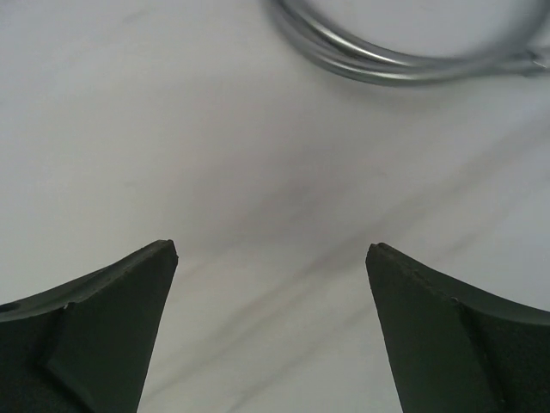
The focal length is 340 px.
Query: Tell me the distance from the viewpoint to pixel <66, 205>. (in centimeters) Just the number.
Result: 23.1
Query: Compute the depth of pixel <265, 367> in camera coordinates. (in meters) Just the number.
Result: 0.209
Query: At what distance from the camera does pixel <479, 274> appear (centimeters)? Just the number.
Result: 22.6
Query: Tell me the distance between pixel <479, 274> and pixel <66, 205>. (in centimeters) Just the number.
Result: 28.6
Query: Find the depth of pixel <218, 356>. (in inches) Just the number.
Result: 8.3
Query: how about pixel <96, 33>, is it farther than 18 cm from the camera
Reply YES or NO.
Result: YES.
